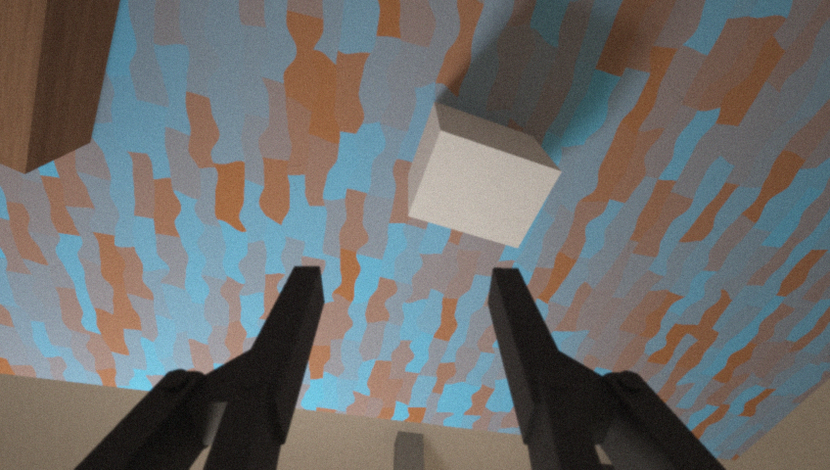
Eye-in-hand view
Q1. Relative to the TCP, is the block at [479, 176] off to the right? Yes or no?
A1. yes

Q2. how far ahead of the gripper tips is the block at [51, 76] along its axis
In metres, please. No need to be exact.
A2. 0.06 m

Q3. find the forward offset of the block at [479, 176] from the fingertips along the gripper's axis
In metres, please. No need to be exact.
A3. 0.05 m

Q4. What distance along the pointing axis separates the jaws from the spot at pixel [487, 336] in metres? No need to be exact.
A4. 0.10 m

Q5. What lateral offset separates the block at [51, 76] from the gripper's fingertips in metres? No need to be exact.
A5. left by 0.13 m

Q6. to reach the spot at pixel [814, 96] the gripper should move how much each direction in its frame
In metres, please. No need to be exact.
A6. right by 0.20 m; up by 0.03 m; forward by 0.10 m

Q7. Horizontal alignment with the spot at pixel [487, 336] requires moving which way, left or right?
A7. right

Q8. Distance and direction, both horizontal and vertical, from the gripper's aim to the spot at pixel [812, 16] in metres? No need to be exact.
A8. right by 0.18 m; up by 0.07 m

